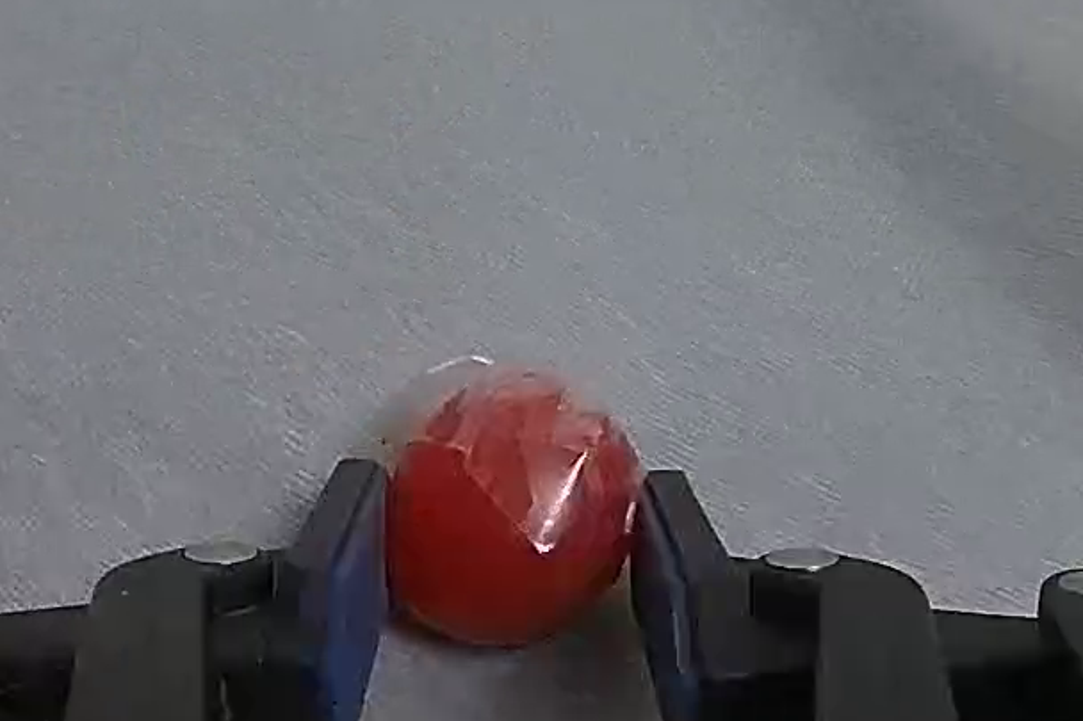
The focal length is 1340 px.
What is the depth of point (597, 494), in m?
0.132
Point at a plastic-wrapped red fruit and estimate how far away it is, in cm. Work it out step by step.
Pixel: (512, 499)
Edge pixels: (488, 644), (532, 372)
Size in pixels = √((532 − 488)² + (644 − 372)²) = 276 px
True size ≈ 2.9 cm
Distance from the camera = focal length × true size ÷ size in pixels = 1340 × 2.9 ÷ 276 = 14.1 cm
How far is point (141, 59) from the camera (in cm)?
23.2
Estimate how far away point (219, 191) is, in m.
0.208
